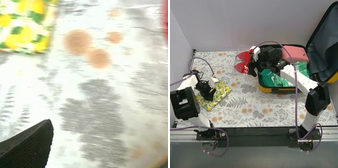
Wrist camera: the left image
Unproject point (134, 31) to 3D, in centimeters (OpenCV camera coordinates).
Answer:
(7.3, -7.7, 36.8)

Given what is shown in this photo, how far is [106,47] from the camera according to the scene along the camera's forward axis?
1.220 feet

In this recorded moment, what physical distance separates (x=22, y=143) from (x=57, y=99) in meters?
0.260

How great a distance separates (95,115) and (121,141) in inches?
2.00

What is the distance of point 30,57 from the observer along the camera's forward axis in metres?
0.392

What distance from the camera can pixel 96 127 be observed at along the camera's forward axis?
353mm

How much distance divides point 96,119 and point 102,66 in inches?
3.00

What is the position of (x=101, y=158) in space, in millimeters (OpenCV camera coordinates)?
(24, 101, 343)

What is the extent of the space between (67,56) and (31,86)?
0.221 ft

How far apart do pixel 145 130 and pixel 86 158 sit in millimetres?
89

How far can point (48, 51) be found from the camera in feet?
1.273

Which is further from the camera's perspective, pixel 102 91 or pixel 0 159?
pixel 102 91

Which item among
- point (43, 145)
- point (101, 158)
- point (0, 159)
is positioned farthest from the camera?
point (101, 158)

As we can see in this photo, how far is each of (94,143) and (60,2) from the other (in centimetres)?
21.7

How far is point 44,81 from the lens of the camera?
38.1 centimetres

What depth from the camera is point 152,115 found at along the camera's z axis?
0.340 m

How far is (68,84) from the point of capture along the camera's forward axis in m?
0.373

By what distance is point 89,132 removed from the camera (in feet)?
1.159

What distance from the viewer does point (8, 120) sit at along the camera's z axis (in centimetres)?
38.1

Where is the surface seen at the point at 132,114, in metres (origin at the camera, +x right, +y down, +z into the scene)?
(0.067, 0.043, 0.346)

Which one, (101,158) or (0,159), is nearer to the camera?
(0,159)

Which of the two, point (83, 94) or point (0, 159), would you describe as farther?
point (83, 94)

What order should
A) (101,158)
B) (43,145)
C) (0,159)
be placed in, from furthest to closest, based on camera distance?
(101,158) → (43,145) → (0,159)
